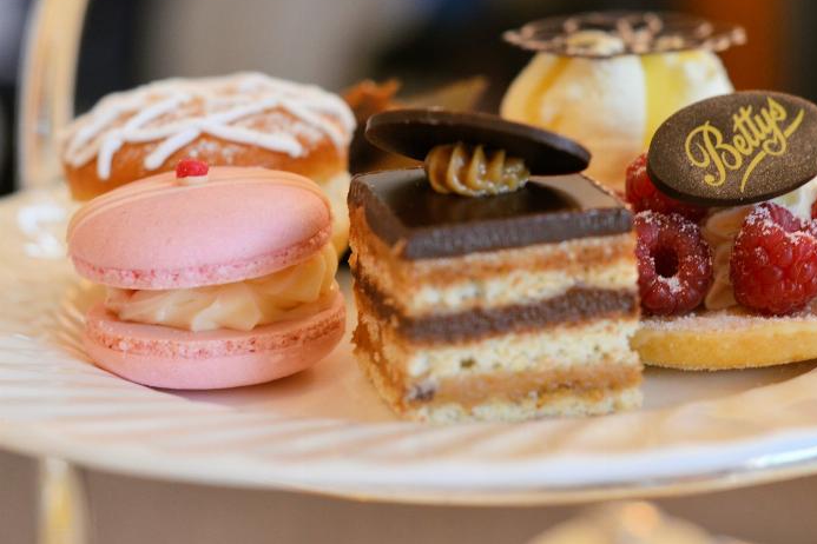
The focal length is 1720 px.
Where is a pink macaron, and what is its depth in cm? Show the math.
Location: (191, 270)
Edge pixels: (76, 267), (333, 279)
Size in pixels = √((333 - 76)² + (279 - 267)²) = 257 px
Real size ≈ 4.6 cm
Depth = focal length · real size / size in pixels = 1720 · 4.6 / 257 = 30.8 cm
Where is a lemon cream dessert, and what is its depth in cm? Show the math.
Location: (614, 78)
Edge pixels: (501, 104), (742, 40)
Size in pixels = √((742 - 501)² + (104 - 40)²) = 249 px
Real size ≈ 5.5 cm
Depth = focal length · real size / size in pixels = 1720 · 5.5 / 249 = 38.0 cm
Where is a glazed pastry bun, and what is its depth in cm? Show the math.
Location: (212, 134)
Edge pixels: (61, 134), (351, 134)
Size in pixels = 351 - 61 = 290 px
Real size ≈ 6.1 cm
Depth = focal length · real size / size in pixels = 1720 · 6.1 / 290 = 36.2 cm
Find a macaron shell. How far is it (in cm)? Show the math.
Location: (210, 349)
Edge pixels: (90, 356), (342, 337)
Size in pixels = √((342 - 90)² + (356 - 337)²) = 253 px
Real size ≈ 4.5 cm
Depth = focal length · real size / size in pixels = 1720 · 4.5 / 253 = 30.6 cm
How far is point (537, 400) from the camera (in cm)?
29.5
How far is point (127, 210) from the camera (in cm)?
30.8
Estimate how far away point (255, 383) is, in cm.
31.1
